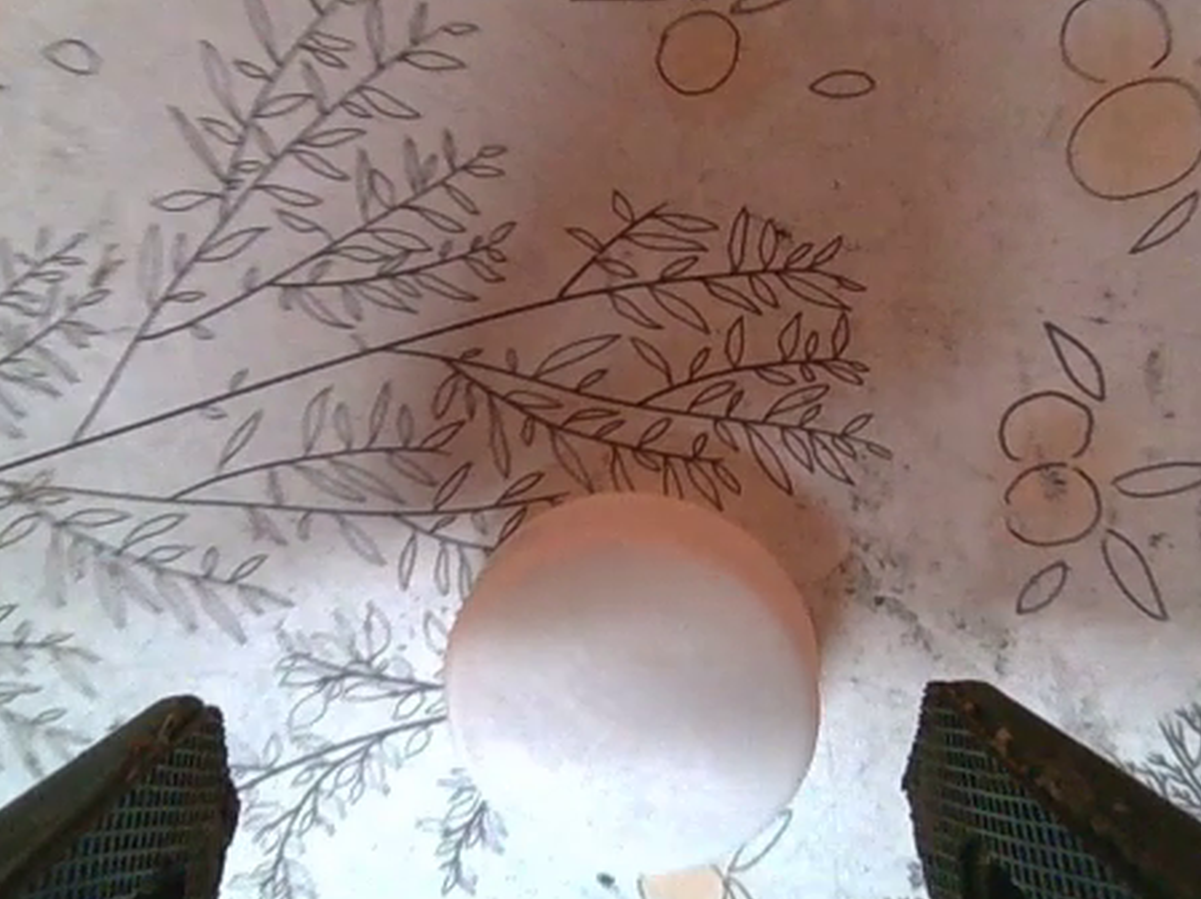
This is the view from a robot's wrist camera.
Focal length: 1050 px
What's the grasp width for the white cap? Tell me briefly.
I'd put it at 1.4 inches.
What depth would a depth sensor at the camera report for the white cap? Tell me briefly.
Somewhere near 3.9 inches.
